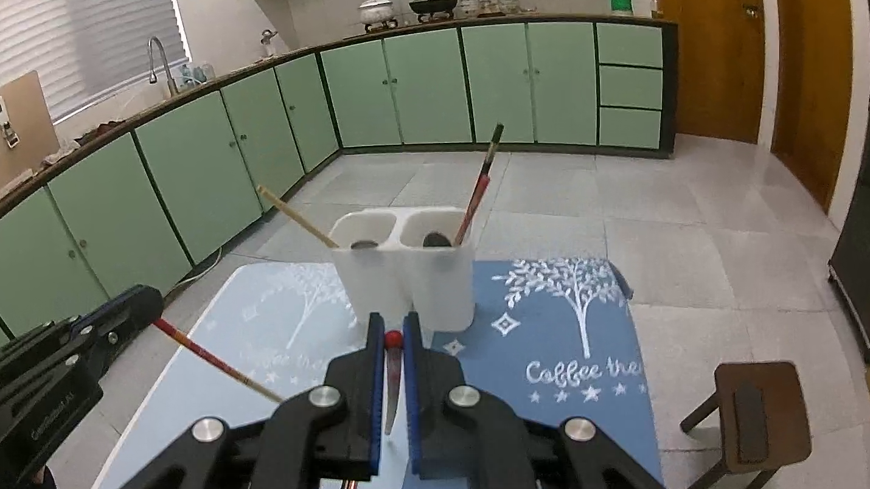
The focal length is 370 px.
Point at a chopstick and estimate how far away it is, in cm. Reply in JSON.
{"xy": [281, 205], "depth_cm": 33.4}
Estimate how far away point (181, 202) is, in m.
1.446
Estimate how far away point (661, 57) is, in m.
1.378
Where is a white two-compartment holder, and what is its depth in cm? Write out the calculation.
Position in the image: (399, 276)
Opposite edges: (337, 270), (471, 269)
Span in the image = √((471 - 337)² + (270 - 269)²) = 134 px
Real span ≈ 14.1 cm
Distance from the camera = focal length × real span / span in the image = 370 × 14.1 / 134 = 38.9 cm
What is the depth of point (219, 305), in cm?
52.9
